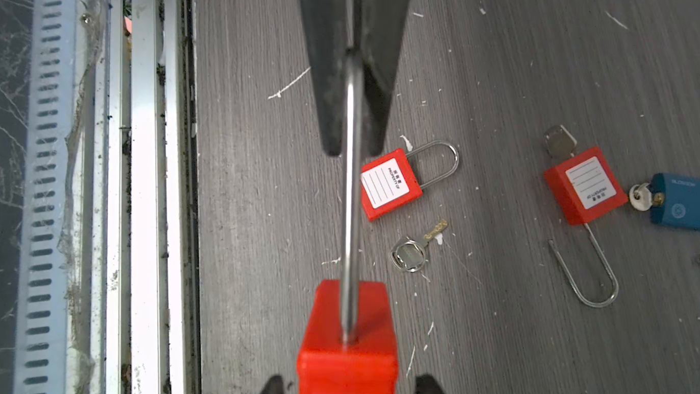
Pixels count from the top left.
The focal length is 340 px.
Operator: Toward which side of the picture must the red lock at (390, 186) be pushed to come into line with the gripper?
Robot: left
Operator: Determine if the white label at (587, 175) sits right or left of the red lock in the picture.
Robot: right
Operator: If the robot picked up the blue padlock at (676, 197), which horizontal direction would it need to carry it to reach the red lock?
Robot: left
